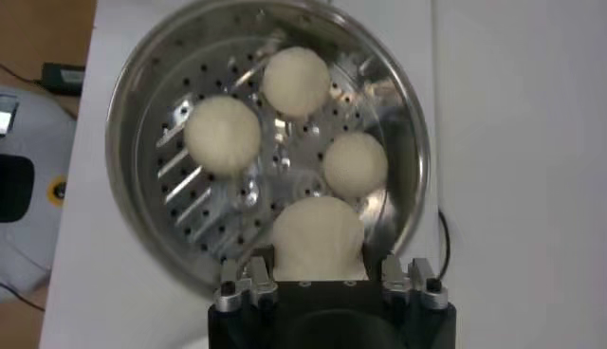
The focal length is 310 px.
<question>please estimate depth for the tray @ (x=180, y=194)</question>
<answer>12.4 inches.</answer>
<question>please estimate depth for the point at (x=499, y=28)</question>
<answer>24.1 inches.</answer>
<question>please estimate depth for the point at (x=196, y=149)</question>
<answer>11.7 inches.</answer>
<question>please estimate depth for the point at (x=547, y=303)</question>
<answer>22.8 inches.</answer>
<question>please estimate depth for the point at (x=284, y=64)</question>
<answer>12.8 inches.</answer>
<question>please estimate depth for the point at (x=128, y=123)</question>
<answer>10.7 inches.</answer>
